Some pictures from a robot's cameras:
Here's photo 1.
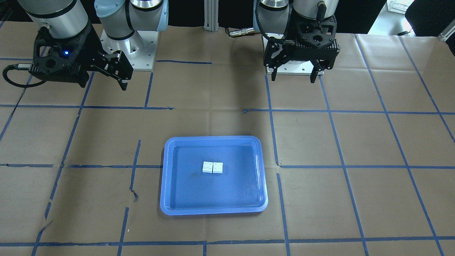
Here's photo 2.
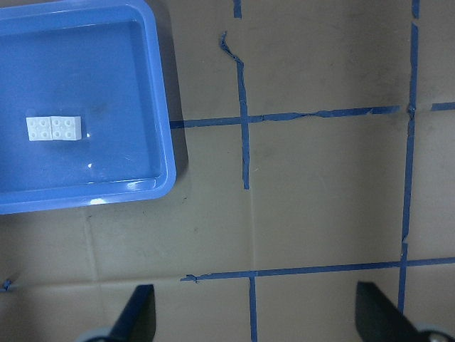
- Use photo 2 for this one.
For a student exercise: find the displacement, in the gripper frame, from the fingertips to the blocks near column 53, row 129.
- 252 millimetres left, 88 millimetres up, 297 millimetres forward
